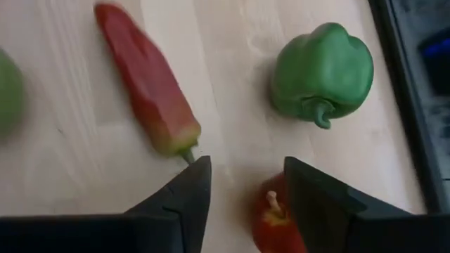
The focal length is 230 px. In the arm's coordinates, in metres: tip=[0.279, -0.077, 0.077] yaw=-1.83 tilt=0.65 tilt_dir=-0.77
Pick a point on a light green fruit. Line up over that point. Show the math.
Light green fruit: pixel (11, 80)
Spot straight below the gripper: (202, 168)
Error right in the picture ~ -0.121 m
Error up in the picture ~ 0.047 m
Picture right, in the arm's axes = (cos(yaw), sin(yaw)) = (cos(-1.83), sin(-1.83)) = (-0.256, -0.967)
Picture up, in the arm's axes = (-sin(yaw), cos(yaw)) = (0.967, -0.256)
Move = error right * picture right + error up * picture up = -0.121 * (-0.256, -0.967) + 0.047 * (0.967, -0.256) = (0.076, 0.105) m
Goal = tip + move = (0.279, -0.077) + (0.076, 0.105) = (0.355, 0.028) m
Distance to move = sqrt(0.076**2 + 0.105**2) = 0.130 m
Already lined up (within 0.02 m)? 0.130 >= 0.02, so no
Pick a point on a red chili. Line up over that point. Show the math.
Red chili: pixel (159, 105)
Spot straight below the gripper: (202, 168)
Error right in the picture ~ -0.040 m
Error up in the picture ~ 0.040 m
Picture right, in the arm's axes = (cos(yaw), sin(yaw)) = (cos(-1.83), sin(-1.83)) = (-0.256, -0.967)
Picture up, in the arm's axes = (-sin(yaw), cos(yaw)) = (0.967, -0.256)
Move = error right * picture right + error up * picture up = -0.040 * (-0.256, -0.967) + 0.040 * (0.967, -0.256) = (0.049, 0.028) m
Goal = tip + move = (0.279, -0.077) + (0.049, 0.028) = (0.328, -0.049) m
Distance to move = sqrt(0.049**2 + 0.028**2) = 0.056 m
Already lined up (within 0.02 m)? 0.056 >= 0.02, so no
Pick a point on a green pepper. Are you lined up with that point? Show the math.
Green pepper: pixel (322, 80)
Spot straight below the gripper: (202, 168)
Error right in the picture ~ 0.073 m
Error up in the picture ~ 0.065 m
Picture right, in the arm's axes = (cos(yaw), sin(yaw)) = (cos(-1.83), sin(-1.83)) = (-0.256, -0.967)
Picture up, in the arm's axes = (-sin(yaw), cos(yaw)) = (0.967, -0.256)
Move = error right * picture right + error up * picture up = 0.073 * (-0.256, -0.967) + 0.065 * (0.967, -0.256) = (0.044, -0.087) m
Goal = tip + move = (0.279, -0.077) + (0.044, -0.087) = (0.323, -0.164) m
Distance to move = sqrt(0.044**2 + (-0.087)**2) = 0.097 m
Lined up (within 0.02 m)? 0.097 >= 0.02, so no
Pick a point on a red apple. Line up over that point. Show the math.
Red apple: pixel (277, 237)
Spot straight below the gripper: (202, 168)
Error right in the picture ~ 0.041 m
Error up in the picture ~ -0.046 m
Picture right, in the arm's axes = (cos(yaw), sin(yaw)) = (cos(-1.83), sin(-1.83)) = (-0.256, -0.967)
Picture up, in the arm's axes = (-sin(yaw), cos(yaw)) = (0.967, -0.256)
Move = error right * picture right + error up * picture up = 0.041 * (-0.256, -0.967) + (-0.046) * (0.967, -0.256) = (-0.055, -0.028) m
Goal = tip + move = (0.279, -0.077) + (-0.055, -0.028) = (0.224, -0.105) m
Distance to move = sqrt((-0.055)**2 + (-0.028)**2) = 0.062 m
Already lined up (within 0.02 m)? 0.062 >= 0.02, so no
